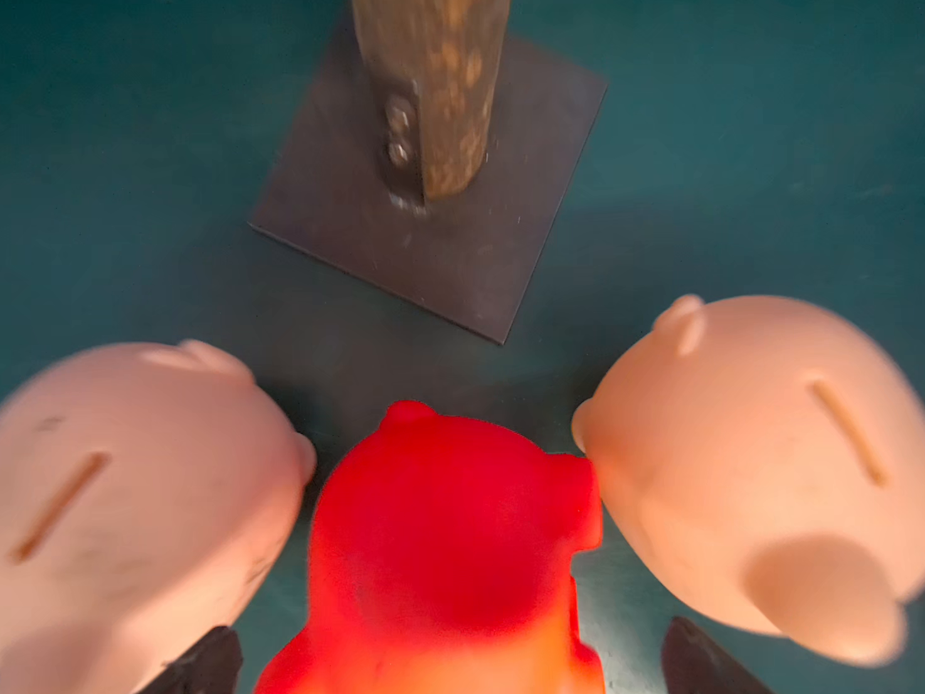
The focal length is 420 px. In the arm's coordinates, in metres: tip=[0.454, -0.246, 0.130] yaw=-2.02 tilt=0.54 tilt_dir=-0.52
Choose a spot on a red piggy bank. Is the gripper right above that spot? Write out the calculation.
Red piggy bank: pixel (438, 646)
Where the gripper would land: (444, 575)
Gap right in the image ≈ -0.002 m
Gap up in the image ≈ -0.017 m
Image right, in the arm's axes = (cos(yaw), sin(yaw)) = (cos(-2.02), sin(-2.02)) = (-0.434, -0.901)
Image up, in the arm's axes = (-sin(yaw), cos(yaw)) = (0.901, -0.434)
Move = gap right × image right + gap up × image up = -0.002 × (-0.434, -0.901) + (-0.017) × (0.901, -0.434) = (-0.014, 0.009) m
Target = tip + move = (0.454, -0.246) + (-0.014, 0.009) = (0.440, -0.237) m
Length of the move = √((-0.014)² + 0.009²) = 0.017 m
Lined up (within 0.02 m)? 0.017 < 0.02, so yes
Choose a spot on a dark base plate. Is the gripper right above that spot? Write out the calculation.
Dark base plate: pixel (454, 256)
Where the gripper would land: (444, 575)
Gap right in the image ≈ 0.009 m
Gap up in the image ≈ 0.114 m
Image right, in the arm's axes = (cos(yaw), sin(yaw)) = (cos(-2.02), sin(-2.02)) = (-0.434, -0.901)
Image up, in the arm's axes = (-sin(yaw), cos(yaw)) = (0.901, -0.434)
Move = gap right × image right + gap up × image up = 0.009 × (-0.434, -0.901) + 0.114 × (0.901, -0.434) = (0.099, -0.058) m
Target = tip + move = (0.454, -0.246) + (0.099, -0.058) = (0.553, -0.304) m
Length of the move = √(0.099² + (-0.058)²) = 0.115 m
Lined up (within 0.02 m)? 0.115 ≥ 0.02, so no
